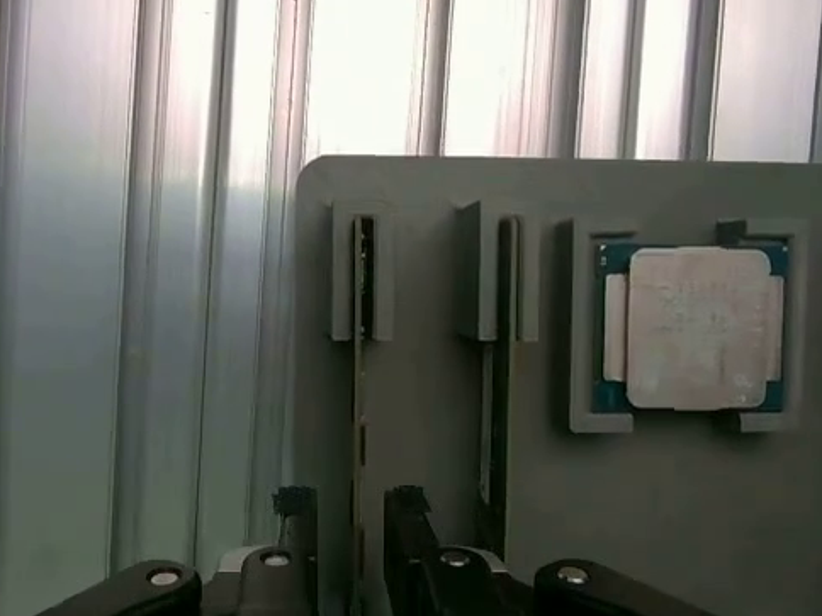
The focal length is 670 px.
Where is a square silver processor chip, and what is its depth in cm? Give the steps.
Pixel: (703, 316)
Edges: (700, 410), (705, 249)
Apparent size = √((705 − 700)² + (410 − 249)²) = 161 px
Real size ≈ 4.3 cm
Depth = focal length × real size / apparent size = 670 × 4.3 / 161 = 17.9 cm
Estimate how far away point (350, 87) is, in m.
0.19
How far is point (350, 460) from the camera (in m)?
0.18
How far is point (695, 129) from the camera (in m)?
0.20
